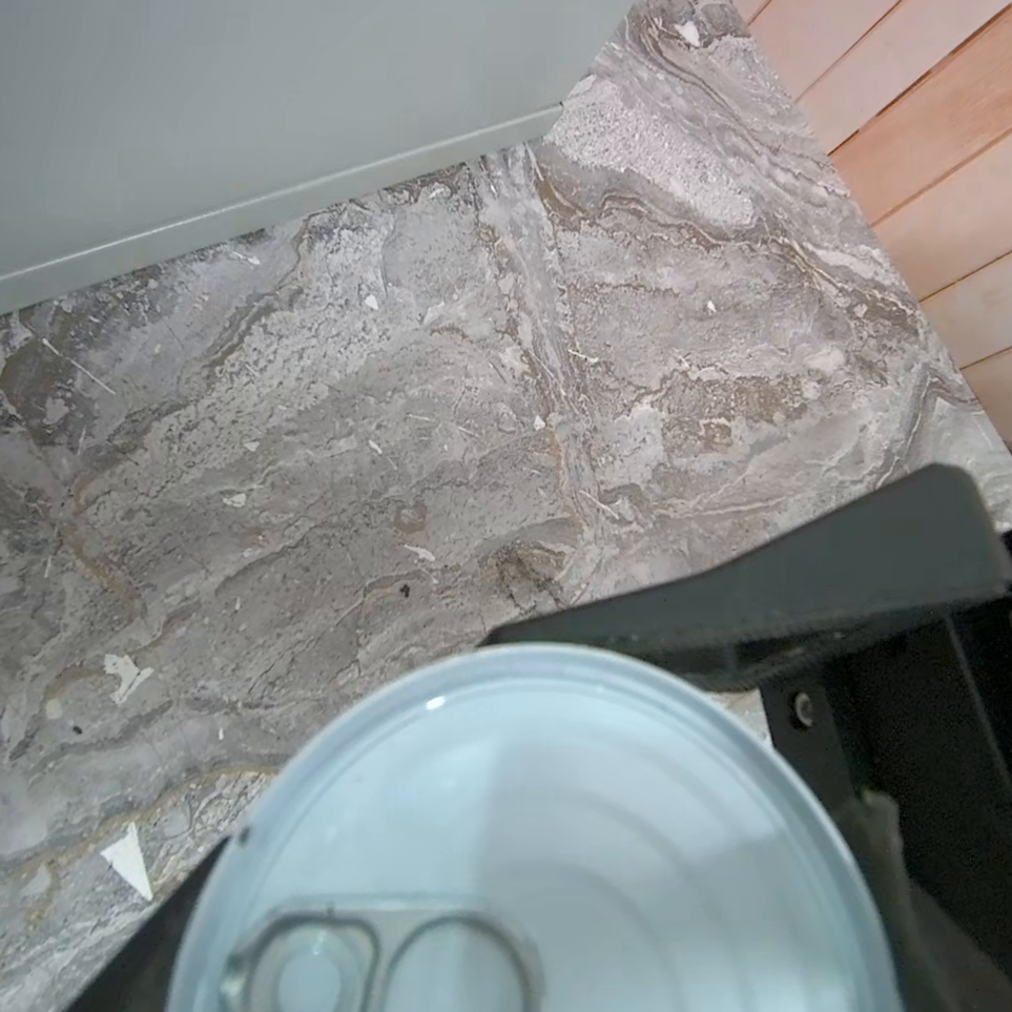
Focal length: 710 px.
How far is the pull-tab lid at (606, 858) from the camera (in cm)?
7.6
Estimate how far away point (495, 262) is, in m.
0.33
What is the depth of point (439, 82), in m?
0.26
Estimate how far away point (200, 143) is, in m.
0.21
